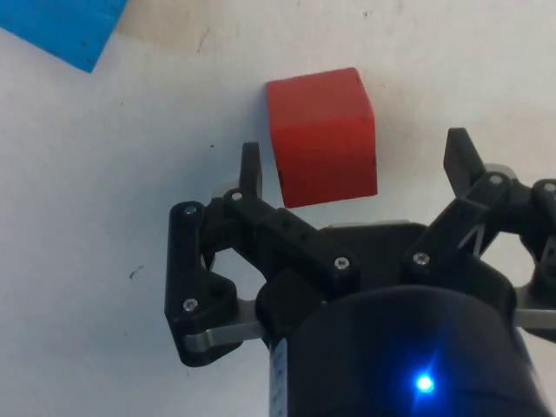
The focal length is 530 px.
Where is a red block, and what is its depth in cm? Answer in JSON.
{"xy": [321, 116], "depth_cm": 24.6}
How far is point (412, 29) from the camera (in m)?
0.268
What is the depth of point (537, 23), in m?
0.270
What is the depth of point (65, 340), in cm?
41.1
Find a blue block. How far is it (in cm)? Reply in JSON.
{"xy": [72, 29], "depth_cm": 21.2}
